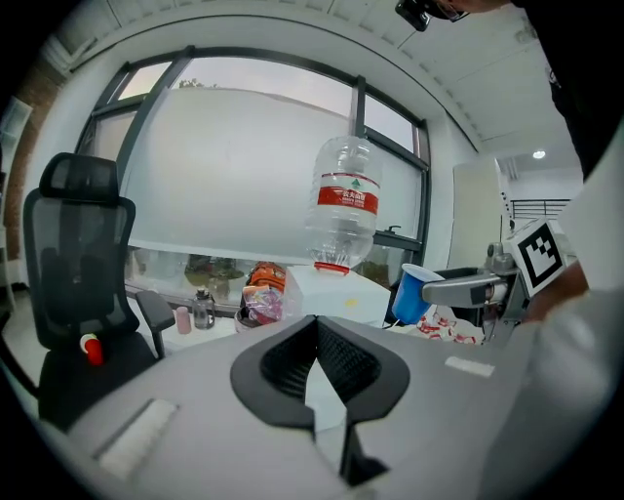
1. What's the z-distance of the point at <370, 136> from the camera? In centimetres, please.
Approximately 93.1 centimetres.
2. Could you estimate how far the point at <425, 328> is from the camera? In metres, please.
The camera is 0.729 metres from the point at <425, 328>.
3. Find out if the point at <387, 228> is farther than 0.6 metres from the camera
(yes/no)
yes
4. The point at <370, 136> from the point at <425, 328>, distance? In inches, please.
It's about 55.6 inches.
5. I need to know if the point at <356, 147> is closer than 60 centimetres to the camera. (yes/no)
yes
